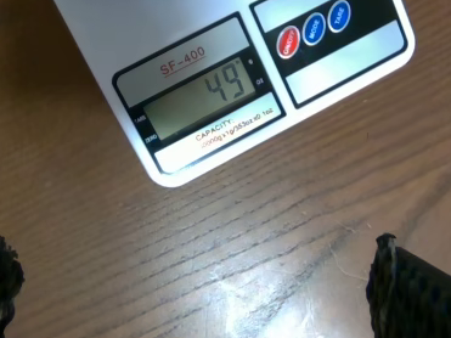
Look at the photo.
> Let's figure out how wide the display is. Report lengths in inches. Use a full sentence.
The display is approximately 0.7in in width.
> Can u tell how long the display is
Report lengths in inches. Use a full sentence.
The maximum extent of the display is roughly 2.0in.
> Depth reading at the scale? Report lengths in inches. Use a full sentence.
The distance between the camera and the scale comes out to 7.4in.
